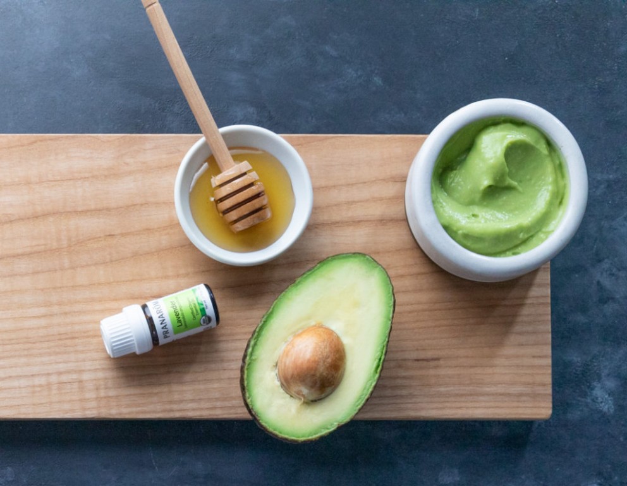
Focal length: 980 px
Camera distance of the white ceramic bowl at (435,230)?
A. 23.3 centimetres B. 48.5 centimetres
B.
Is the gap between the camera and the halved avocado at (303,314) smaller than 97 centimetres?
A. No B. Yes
B.
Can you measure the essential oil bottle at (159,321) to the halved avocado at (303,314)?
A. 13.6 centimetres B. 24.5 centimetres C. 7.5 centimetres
C.
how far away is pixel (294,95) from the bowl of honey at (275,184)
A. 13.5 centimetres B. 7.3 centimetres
B.
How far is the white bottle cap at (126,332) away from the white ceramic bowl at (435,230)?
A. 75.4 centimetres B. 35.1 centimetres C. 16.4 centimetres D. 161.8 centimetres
C.
